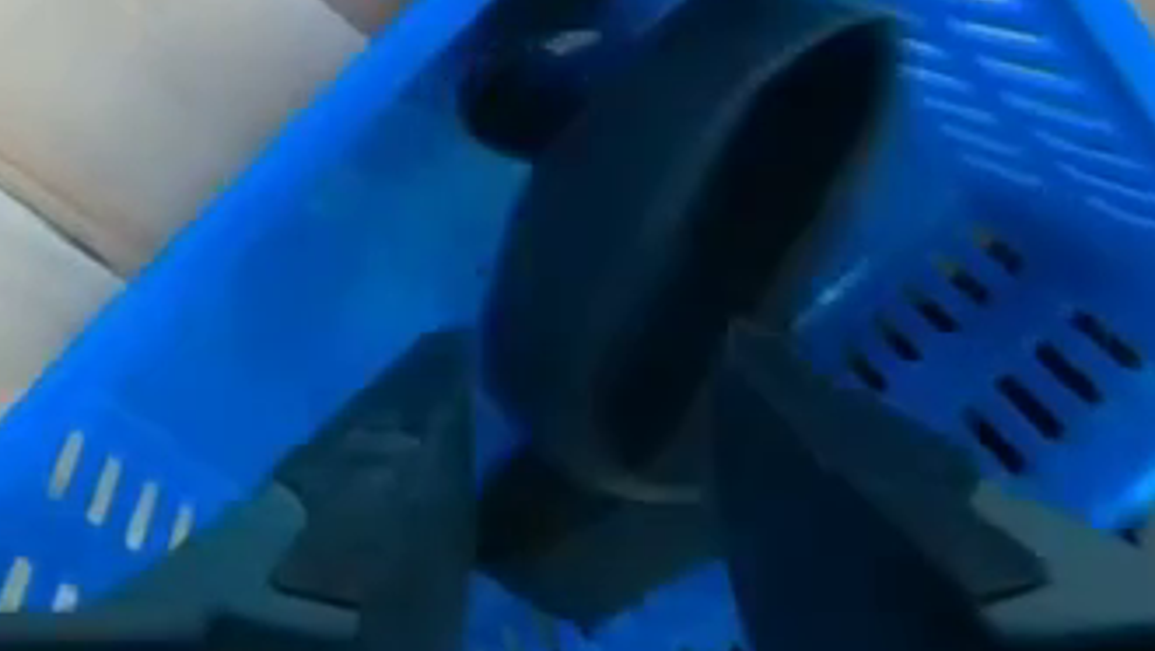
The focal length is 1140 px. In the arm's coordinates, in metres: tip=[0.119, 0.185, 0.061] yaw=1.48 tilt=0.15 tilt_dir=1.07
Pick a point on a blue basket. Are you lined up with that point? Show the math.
Blue basket: at (411, 215)
Spot straight below the gripper: (565, 273)
Error right in the image ≈ -0.015 m
Error up in the image ≈ -0.014 m, after correcting for the viewing angle (in raw pixels, the point is above the landing spot)
Image right, in the arm's axes = (cos(yaw), sin(yaw)) = (cos(1.48), sin(1.48)) = (0.091, 0.996)
Image up, in the arm's axes = (-sin(yaw), cos(yaw)) = (-0.996, 0.091)
Move = error right · image right + error up · image up = -0.015 · (0.091, 0.996) + (-0.014) · (-0.996, 0.091) = (0.013, -0.016) m
New position = tip + move = (0.119, 0.185) + (0.013, -0.016) = (0.132, 0.169) m
Length of the move = √(0.013² + (-0.016)²) = 0.021 m
Lined up (within 0.02 m)? 0.021 ≥ 0.02, so no
